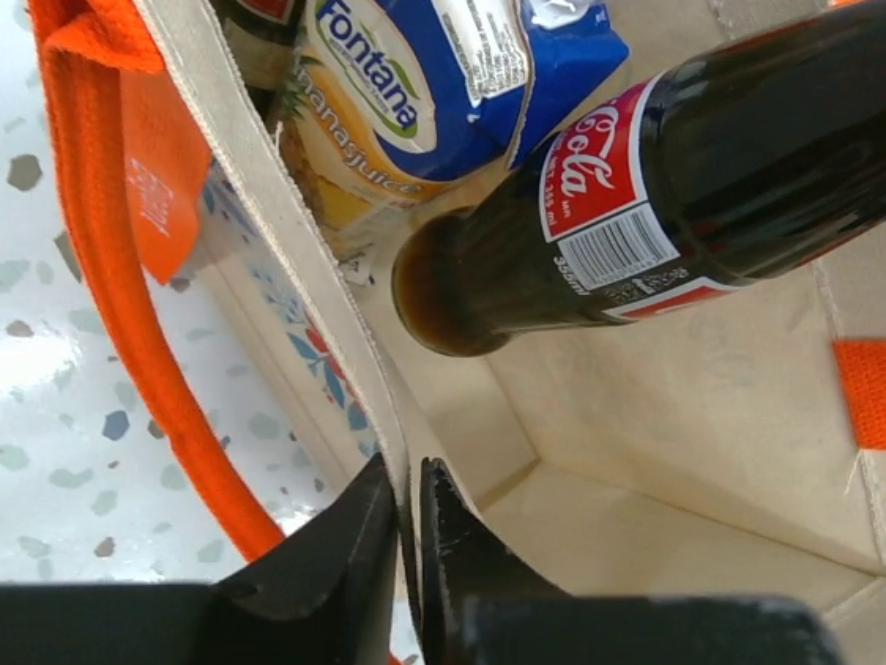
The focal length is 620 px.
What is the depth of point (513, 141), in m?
0.17
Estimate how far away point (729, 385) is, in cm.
23.9
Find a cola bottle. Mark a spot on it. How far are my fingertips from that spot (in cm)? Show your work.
Where the fingertips would meet: at (409, 467), depth ≈ 14.8 cm
Cola bottle: at (740, 164), depth ≈ 12.7 cm
Forward = object depth - fingertip depth = 12.7 - 14.8 = -2.1 cm
Right of the fingertips ≈ 7.0 cm
Down from the fingertips ≈ -6.6 cm
Distance = √(forward² + right² + down²) = √((-2.1)² + 7.0² + (-6.6)²) = 9.8 cm
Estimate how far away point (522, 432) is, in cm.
39.3
